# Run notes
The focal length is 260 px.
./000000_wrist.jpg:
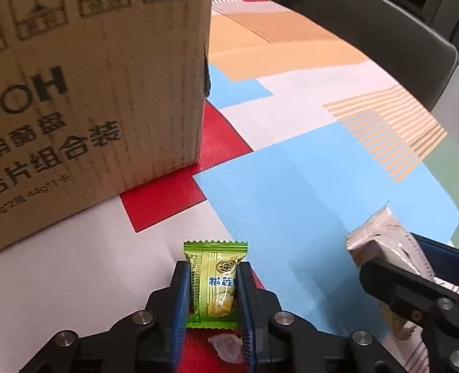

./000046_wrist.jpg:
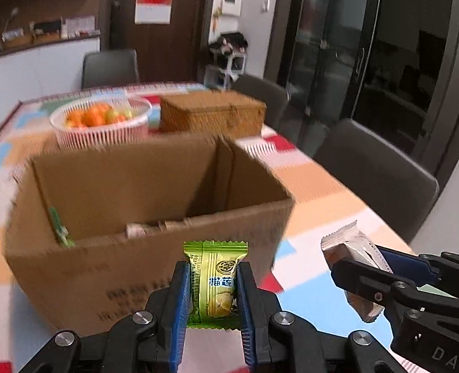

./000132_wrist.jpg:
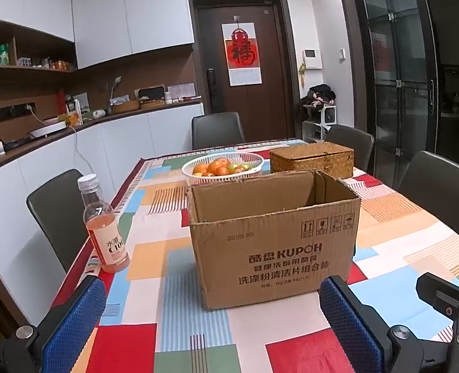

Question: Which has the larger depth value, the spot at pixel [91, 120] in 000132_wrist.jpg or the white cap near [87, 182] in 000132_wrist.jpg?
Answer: The spot at pixel [91, 120] in 000132_wrist.jpg

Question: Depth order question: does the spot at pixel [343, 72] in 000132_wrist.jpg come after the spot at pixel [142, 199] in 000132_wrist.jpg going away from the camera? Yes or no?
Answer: Yes

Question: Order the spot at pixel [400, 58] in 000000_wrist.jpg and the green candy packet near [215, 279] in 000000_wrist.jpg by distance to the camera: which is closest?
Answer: The green candy packet near [215, 279] in 000000_wrist.jpg

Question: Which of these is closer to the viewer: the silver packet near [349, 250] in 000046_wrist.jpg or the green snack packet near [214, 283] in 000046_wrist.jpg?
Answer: The green snack packet

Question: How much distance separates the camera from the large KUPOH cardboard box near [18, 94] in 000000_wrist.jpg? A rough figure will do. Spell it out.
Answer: Sixty-four millimetres

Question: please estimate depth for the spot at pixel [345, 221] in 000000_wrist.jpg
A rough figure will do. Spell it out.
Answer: One hundred sixty-two millimetres

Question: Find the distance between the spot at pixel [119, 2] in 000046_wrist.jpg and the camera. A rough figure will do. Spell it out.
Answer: One thousand six hundred ninety-four millimetres

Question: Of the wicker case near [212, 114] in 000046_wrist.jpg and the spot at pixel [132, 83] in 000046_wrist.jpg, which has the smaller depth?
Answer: The wicker case near [212, 114] in 000046_wrist.jpg

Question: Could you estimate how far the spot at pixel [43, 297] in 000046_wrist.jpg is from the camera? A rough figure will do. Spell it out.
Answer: One hundred forty-five millimetres

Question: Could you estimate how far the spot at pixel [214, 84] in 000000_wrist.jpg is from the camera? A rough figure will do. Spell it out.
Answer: Two hundred twenty-five millimetres

